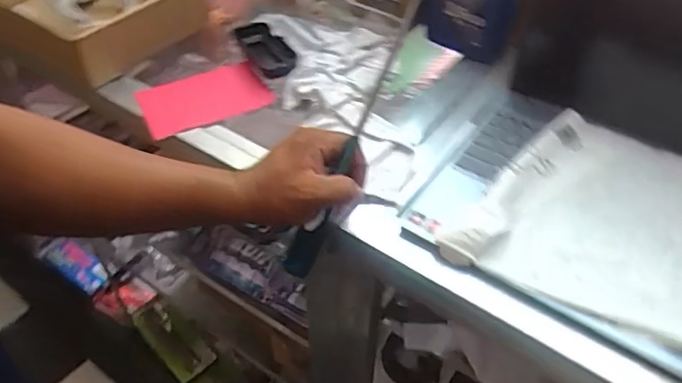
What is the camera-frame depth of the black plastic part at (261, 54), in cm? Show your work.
Edge pixels: (242, 25), (286, 76)
True size across the view ≈ 8.5 cm
Size in pixels = √((286 − 242)² + (76 − 25)²) = 67 px
Focal length ≈ 570 px
Distance from the camera = focal length × true size / size in pixels = 570 × 8.5 / 67 = 72.3 cm
